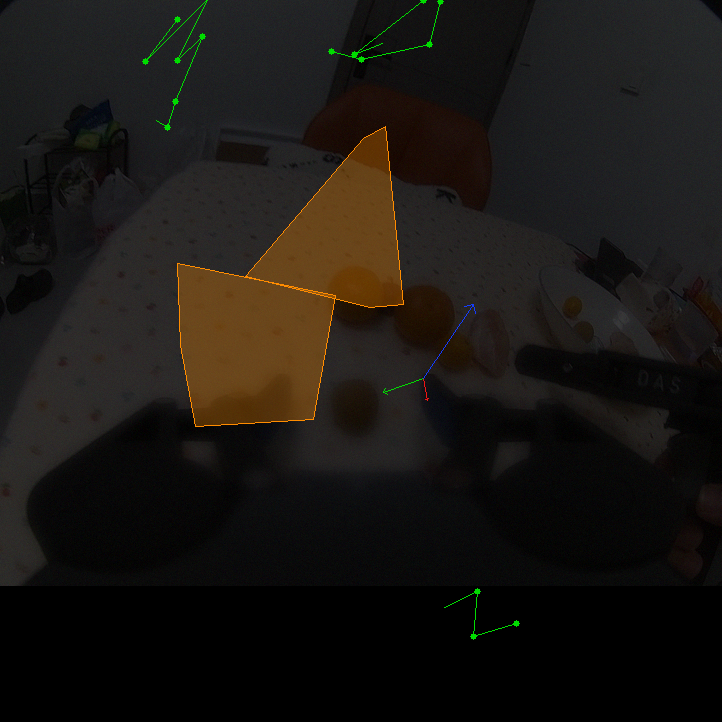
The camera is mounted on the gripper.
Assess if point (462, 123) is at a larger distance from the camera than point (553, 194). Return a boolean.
False
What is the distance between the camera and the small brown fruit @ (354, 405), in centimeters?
Approx. 16.0 centimeters
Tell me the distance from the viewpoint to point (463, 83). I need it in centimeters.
Approx. 143.1 centimeters
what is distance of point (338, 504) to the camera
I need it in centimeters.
Approx. 5.3 centimeters
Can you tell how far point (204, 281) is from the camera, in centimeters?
Approx. 22.8 centimeters
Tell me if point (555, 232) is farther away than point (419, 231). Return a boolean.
True
